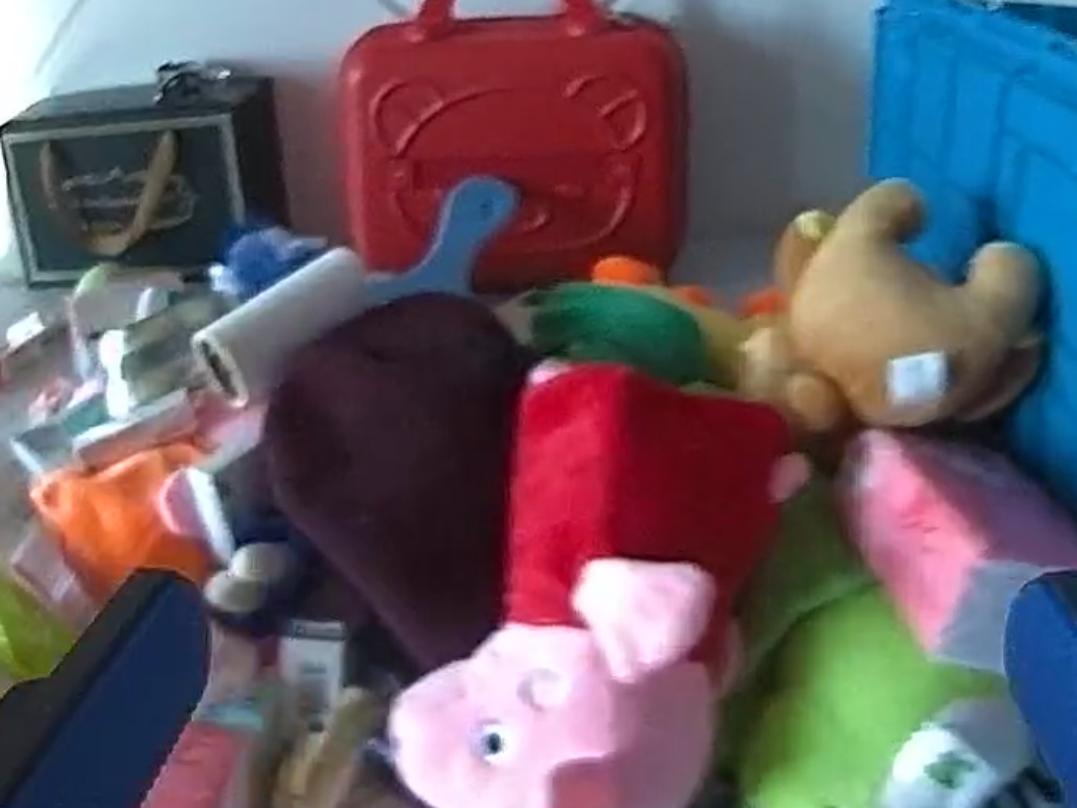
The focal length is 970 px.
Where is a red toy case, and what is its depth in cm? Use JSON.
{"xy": [512, 126], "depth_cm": 79.0}
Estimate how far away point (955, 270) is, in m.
0.498
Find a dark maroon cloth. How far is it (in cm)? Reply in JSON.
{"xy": [394, 463], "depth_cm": 43.5}
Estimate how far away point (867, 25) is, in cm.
93.8
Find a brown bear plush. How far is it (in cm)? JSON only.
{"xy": [897, 322], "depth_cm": 38.1}
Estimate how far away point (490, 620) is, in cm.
39.7
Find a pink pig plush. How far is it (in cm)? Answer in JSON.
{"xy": [583, 714], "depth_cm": 31.6}
